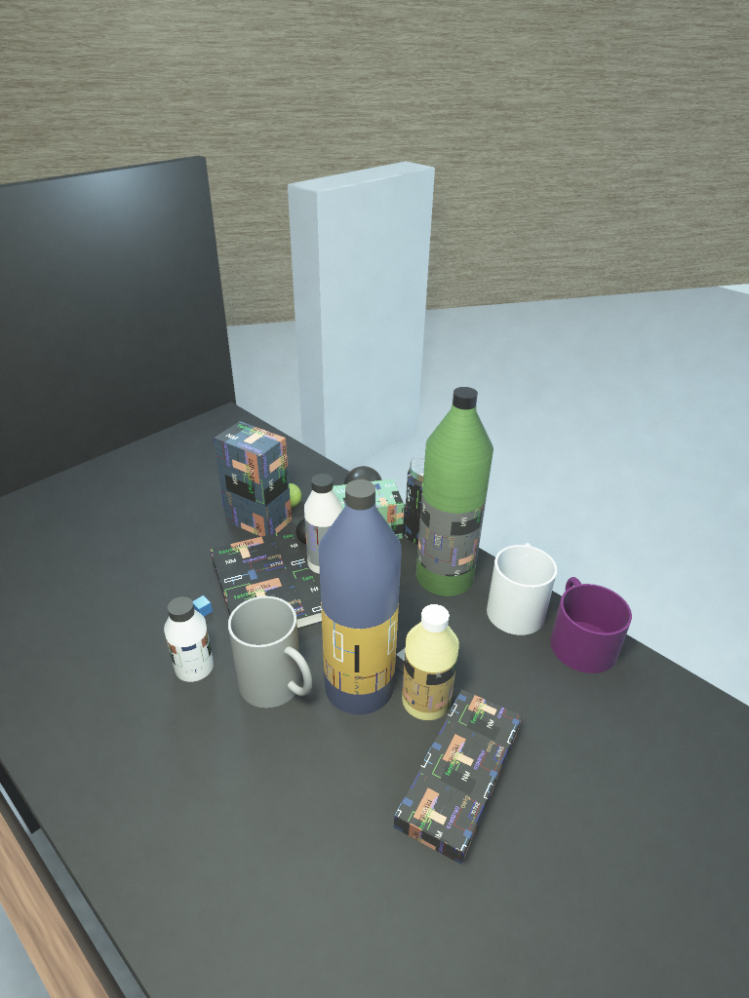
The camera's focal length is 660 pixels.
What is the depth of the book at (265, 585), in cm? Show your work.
Real size ≈ 12.8 cm
Edges: (223, 596), (310, 575)
Size in pixels = √((310 − 223)² + (596 − 575)²) = 89 px
Depth = focal length × real size ÷ size in pixels = 660 × 12.8 ÷ 89 = 94.9 cm
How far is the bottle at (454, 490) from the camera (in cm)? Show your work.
Real size ≈ 8.5 cm
Edges: (422, 486), (486, 495)
Size in pixels = √((486 − 422)² + (495 − 486)²) = 65 px
Depth = focal length × real size ÷ size in pixels = 660 × 8.5 ÷ 65 = 86.3 cm
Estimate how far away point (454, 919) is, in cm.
62.9
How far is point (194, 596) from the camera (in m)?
0.96
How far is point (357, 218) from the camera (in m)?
2.20
